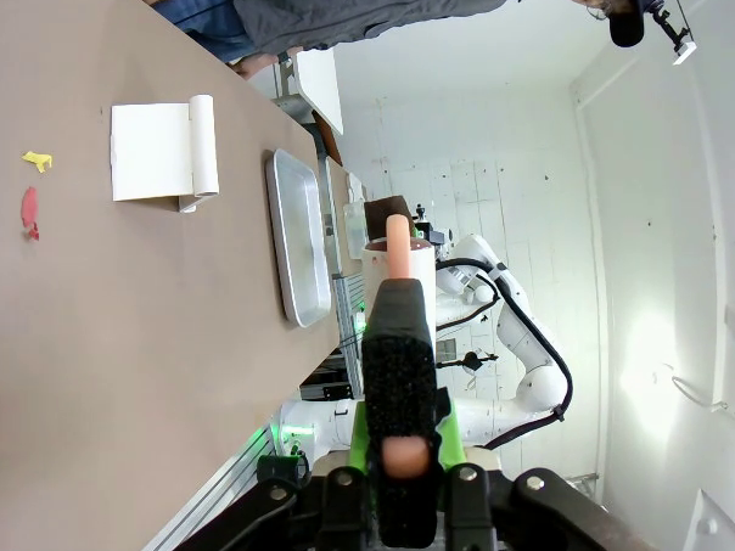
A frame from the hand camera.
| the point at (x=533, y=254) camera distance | 367.2 cm |
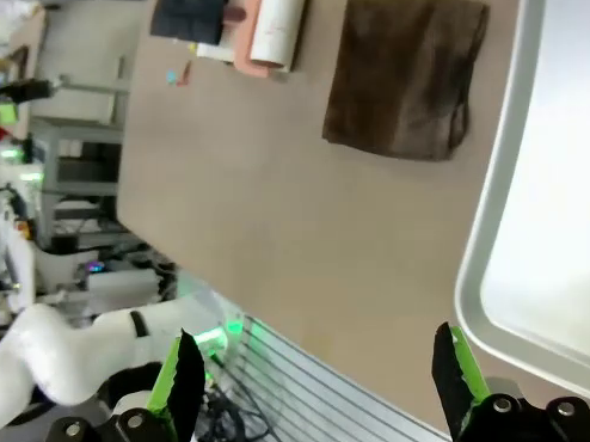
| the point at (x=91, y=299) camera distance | 215.1 cm |
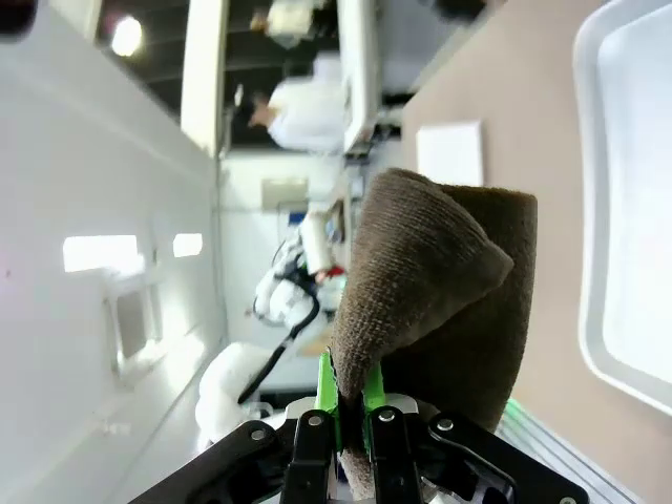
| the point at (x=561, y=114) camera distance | 37.7 cm |
